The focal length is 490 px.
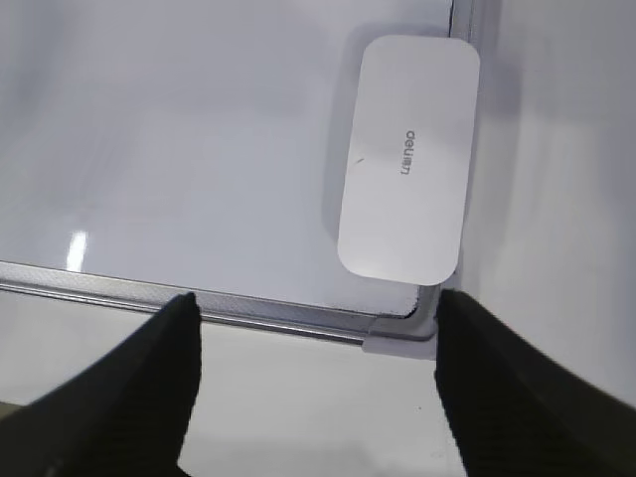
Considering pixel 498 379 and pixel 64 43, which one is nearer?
pixel 498 379

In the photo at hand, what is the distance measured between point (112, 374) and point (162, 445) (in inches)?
0.78

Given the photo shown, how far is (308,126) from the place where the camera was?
295 mm

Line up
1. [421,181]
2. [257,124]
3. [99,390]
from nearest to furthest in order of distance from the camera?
[99,390]
[421,181]
[257,124]

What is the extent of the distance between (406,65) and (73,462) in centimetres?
23.7

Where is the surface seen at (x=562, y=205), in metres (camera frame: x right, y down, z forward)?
(0.137, -0.009, 0.277)

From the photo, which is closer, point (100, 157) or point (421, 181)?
point (421, 181)

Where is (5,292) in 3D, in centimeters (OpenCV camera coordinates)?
(-19.6, 4.5, 30.6)

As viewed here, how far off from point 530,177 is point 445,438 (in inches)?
6.08

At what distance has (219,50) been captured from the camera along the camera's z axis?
0.30 meters

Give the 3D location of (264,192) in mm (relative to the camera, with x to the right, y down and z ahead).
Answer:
(-34, -17, 294)

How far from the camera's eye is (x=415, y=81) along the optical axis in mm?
254

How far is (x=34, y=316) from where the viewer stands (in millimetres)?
303

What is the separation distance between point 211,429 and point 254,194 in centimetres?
14.1

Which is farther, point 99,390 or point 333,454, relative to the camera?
point 333,454

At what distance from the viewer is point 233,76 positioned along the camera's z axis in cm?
30.2

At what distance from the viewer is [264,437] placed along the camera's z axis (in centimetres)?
28.4

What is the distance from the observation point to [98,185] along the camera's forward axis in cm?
30.5

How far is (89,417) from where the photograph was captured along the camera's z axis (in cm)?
7.1

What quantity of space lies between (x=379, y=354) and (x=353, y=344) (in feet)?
0.05

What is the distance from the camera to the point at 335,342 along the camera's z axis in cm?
28.3

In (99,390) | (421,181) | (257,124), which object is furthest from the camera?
(257,124)

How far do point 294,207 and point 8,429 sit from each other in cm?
22.8
